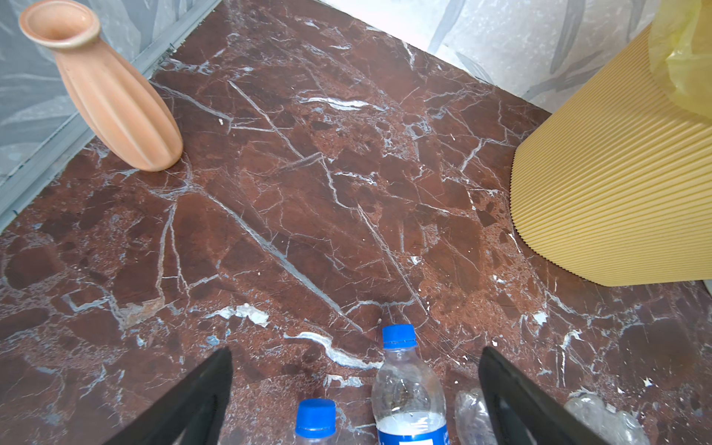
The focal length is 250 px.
<question>To grab the orange ribbed vase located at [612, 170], should the operator jog the gripper to the left or right, as seen in the camera image?</question>
<answer>right</answer>
<question>If the two objects switched spots, which would shift right in the camera's view, the orange ribbed vase or the blue-capped bottle located at [406, 394]?</question>
<answer>the blue-capped bottle</answer>
